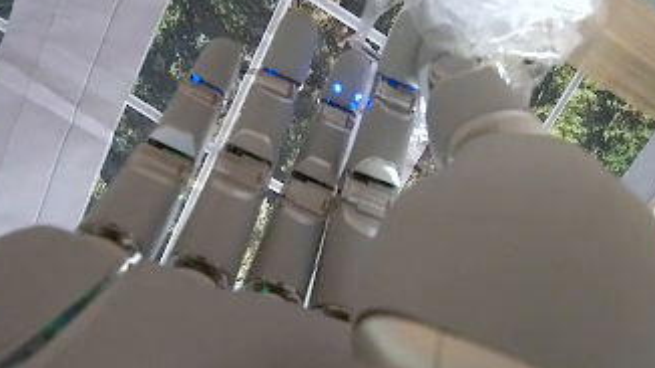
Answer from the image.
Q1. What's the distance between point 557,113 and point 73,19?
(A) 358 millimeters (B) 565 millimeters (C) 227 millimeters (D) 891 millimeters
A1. B

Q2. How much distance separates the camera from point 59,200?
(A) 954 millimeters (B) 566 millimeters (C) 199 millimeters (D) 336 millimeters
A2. B

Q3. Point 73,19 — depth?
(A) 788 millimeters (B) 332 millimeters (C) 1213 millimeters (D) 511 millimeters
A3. D

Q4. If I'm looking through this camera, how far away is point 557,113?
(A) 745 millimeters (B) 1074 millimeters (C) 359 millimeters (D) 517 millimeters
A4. D

